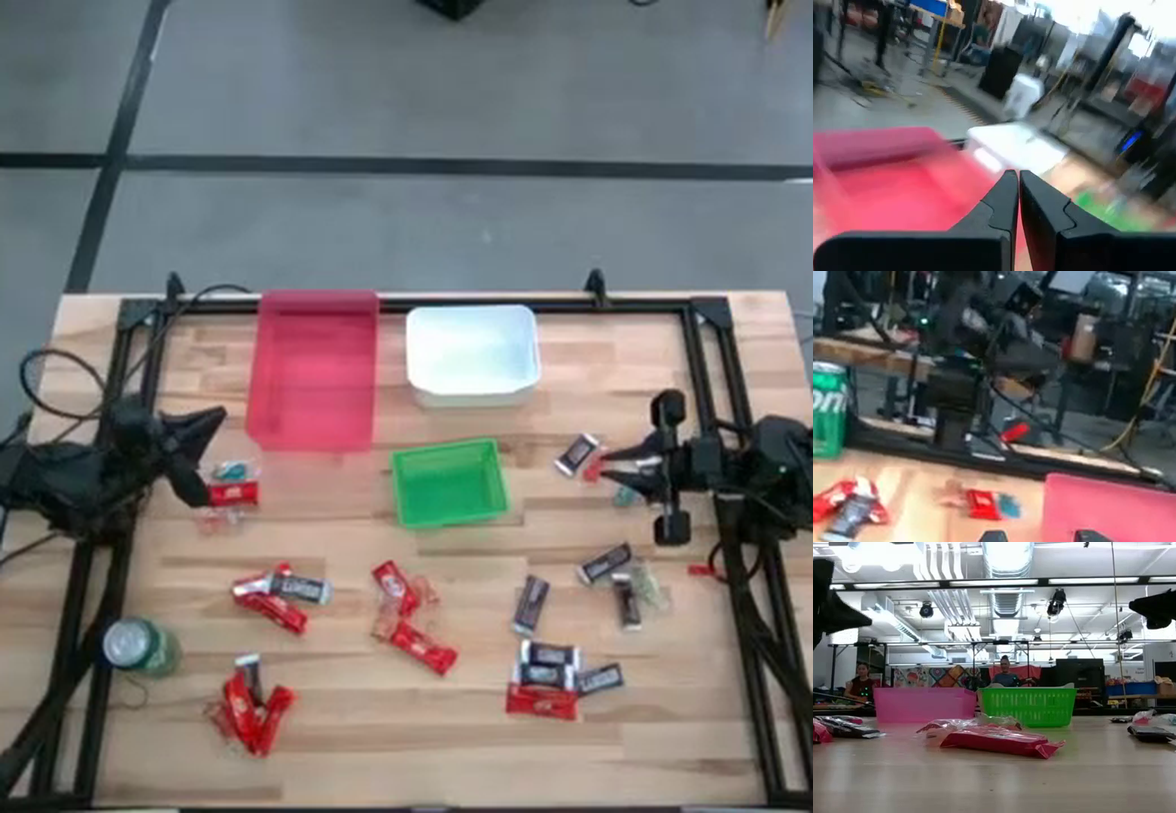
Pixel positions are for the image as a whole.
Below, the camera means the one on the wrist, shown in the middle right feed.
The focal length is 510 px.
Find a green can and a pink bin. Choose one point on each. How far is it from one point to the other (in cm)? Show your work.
Green can: pixel (820, 410), depth ≈ 63.9 cm
Pink bin: pixel (1164, 530), depth ≈ 62.6 cm
Difference in the image plane ≈ 45.5 cm
Depth difference = 63.9 - 62.6 = 1.3 cm
Straight-line distance = √(difference in the image plane² + depth difference²) = √(45.5² + 1.3²) = 45.5 cm
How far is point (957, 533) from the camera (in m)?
0.553
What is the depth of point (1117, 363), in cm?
411.9
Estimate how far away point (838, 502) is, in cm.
53.0
